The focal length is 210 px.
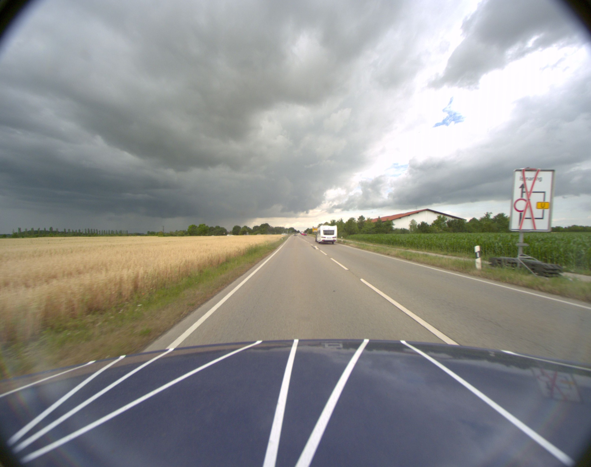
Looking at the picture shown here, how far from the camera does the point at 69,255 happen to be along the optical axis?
8.71 metres

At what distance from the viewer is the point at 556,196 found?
6.50 metres

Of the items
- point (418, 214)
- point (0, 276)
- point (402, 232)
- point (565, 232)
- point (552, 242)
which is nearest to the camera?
point (0, 276)

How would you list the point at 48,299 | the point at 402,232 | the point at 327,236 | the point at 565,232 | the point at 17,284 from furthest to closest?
the point at 402,232, the point at 327,236, the point at 565,232, the point at 17,284, the point at 48,299

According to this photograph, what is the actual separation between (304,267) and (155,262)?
20.1ft

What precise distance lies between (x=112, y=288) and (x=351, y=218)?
215 feet

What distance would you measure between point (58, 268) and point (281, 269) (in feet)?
23.1

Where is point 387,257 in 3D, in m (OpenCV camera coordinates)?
(6.35, 1.49, 14.55)

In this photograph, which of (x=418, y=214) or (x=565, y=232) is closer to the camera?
(x=565, y=232)

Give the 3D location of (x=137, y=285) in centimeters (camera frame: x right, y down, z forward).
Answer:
(-424, 131, 552)

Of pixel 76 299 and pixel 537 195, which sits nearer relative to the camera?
pixel 76 299

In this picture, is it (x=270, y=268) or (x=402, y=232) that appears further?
(x=402, y=232)

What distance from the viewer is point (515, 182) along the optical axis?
22.3 feet

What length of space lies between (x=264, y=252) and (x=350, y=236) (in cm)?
4334

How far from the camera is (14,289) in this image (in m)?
4.05

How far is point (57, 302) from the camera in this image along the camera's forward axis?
12.0 feet

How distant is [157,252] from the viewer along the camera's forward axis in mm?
9589

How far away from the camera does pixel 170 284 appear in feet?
18.4

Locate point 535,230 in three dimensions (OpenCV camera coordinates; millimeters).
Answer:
(7831, -185, 6805)

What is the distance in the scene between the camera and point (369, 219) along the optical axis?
6563 centimetres

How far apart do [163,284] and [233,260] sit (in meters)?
4.50

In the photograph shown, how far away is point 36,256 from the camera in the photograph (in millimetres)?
8051

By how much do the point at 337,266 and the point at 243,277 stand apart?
4.49 m
